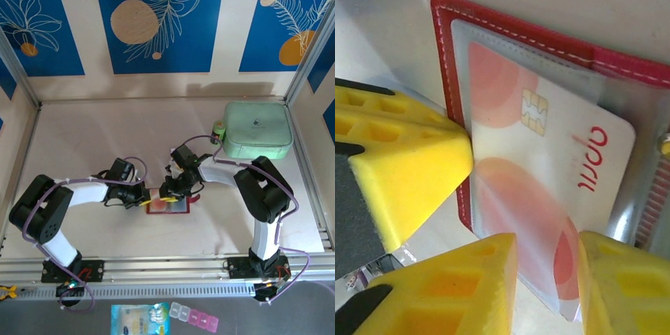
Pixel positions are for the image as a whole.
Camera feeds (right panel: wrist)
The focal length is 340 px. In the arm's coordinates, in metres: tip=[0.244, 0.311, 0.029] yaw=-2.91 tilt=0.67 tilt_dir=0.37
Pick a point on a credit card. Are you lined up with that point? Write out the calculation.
Credit card: at (545, 172)
Spot straight below the gripper: (565, 231)
Offset right in the image ≈ -0.008 m
Offset up in the image ≈ 0.017 m
Image right, in the arm's axes = (cos(yaw), sin(yaw)) = (cos(-2.91), sin(-2.91)) = (-0.973, -0.230)
Image up, in the arm's axes = (-sin(yaw), cos(yaw)) = (0.230, -0.973)
Move = offset right × image right + offset up × image up = -0.008 × (-0.973, -0.230) + 0.017 × (0.230, -0.973) = (0.012, -0.015) m
Target = tip + move = (0.244, 0.311) + (0.012, -0.015) = (0.256, 0.296) m
Length of the move = √(0.012² + (-0.015)²) = 0.019 m
Lined up (within 0.02 m)? 0.019 < 0.02, so yes
